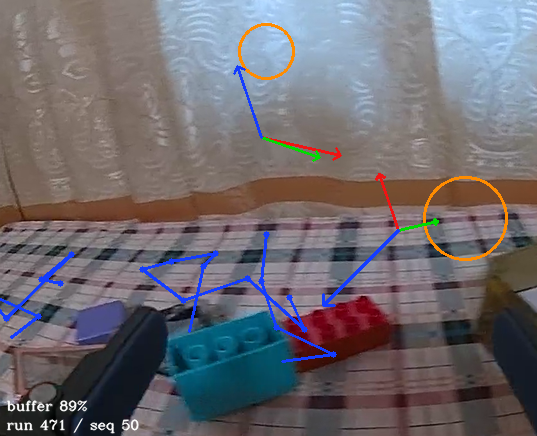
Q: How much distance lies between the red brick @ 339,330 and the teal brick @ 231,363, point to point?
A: 6.2 cm.
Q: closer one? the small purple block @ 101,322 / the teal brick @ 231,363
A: The teal brick.
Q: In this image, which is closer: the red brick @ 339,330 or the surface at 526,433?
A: The surface at 526,433.
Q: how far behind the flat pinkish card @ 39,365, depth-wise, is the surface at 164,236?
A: 19.3 cm.
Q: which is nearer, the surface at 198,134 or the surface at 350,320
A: The surface at 350,320.
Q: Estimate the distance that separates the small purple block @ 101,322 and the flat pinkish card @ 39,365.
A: 6.1 cm.
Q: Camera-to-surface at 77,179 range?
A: 38.4 cm.
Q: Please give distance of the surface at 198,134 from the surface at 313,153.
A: 10.6 cm.
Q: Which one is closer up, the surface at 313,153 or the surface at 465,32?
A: The surface at 465,32.
